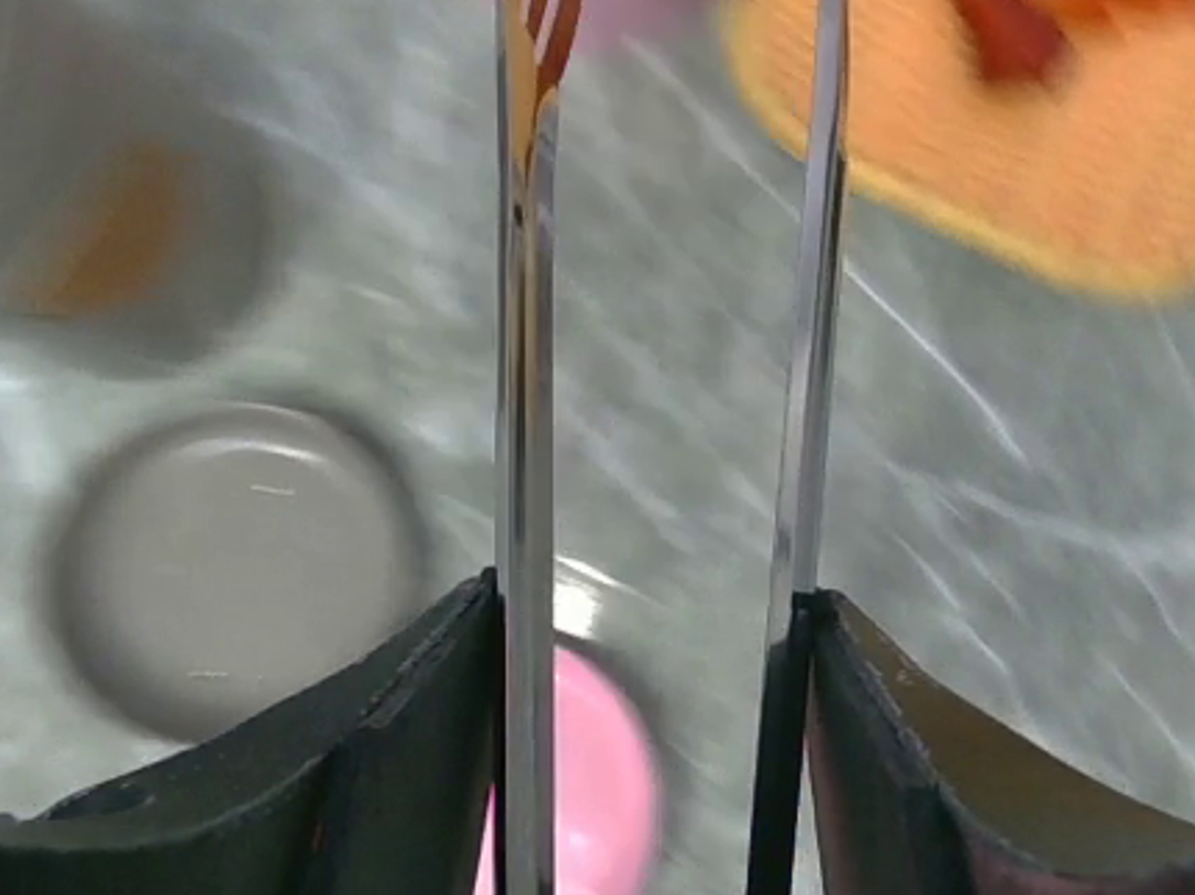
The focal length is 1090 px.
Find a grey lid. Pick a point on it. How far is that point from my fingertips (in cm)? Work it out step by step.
Where the fingertips would meet: pixel (656, 609), depth ≈ 14.9 cm
Grey lid: pixel (237, 557), depth ≈ 36.5 cm
Ahead = object depth − fingertip depth = 36.5 − 14.9 = 21.6 cm
Right of the fingertips ≈ -15.0 cm
Down from the fingertips ≈ 0.8 cm
Straight-line distance = √(ahead² + right² + down²) = √(21.6² + (-15.0)² + 0.8²) = 26.3 cm
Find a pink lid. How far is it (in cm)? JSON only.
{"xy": [607, 779], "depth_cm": 35.3}
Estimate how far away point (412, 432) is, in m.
0.376
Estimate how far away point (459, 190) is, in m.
0.383
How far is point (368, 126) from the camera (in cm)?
38.7
